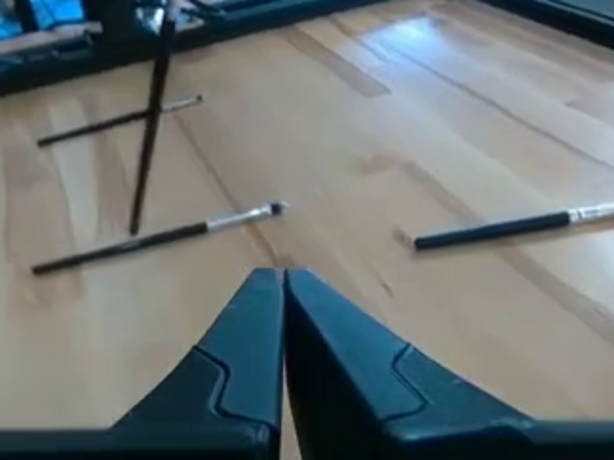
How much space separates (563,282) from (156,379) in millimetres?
201

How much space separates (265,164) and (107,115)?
17.0cm

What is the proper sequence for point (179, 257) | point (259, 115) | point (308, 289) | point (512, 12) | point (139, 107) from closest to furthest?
1. point (308, 289)
2. point (179, 257)
3. point (259, 115)
4. point (139, 107)
5. point (512, 12)

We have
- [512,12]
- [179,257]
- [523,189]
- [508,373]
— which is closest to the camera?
[508,373]

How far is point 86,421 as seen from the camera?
0.868 feet

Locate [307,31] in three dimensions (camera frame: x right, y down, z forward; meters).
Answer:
(-0.001, -0.203, 0.627)

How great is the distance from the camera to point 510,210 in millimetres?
368

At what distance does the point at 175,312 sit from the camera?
1.035 feet

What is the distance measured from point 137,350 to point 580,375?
195 millimetres

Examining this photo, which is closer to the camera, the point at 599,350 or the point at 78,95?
the point at 599,350

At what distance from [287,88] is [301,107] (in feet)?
0.124

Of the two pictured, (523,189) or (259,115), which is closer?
(523,189)

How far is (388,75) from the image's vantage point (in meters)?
0.525

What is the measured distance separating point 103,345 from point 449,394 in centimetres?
26.2

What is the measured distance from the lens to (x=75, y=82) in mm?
572

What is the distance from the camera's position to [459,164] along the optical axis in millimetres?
409

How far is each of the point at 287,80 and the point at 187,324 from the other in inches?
11.41

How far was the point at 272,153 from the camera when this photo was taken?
0.437 m

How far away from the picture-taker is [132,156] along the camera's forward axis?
44.6cm

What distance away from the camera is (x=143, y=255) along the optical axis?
13.95 inches

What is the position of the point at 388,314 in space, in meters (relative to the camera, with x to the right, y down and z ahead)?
(0.038, 0.040, 0.308)

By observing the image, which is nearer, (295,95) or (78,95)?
(295,95)

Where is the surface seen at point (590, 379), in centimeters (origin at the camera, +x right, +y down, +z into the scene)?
(11.5, 6.1, 27.3)
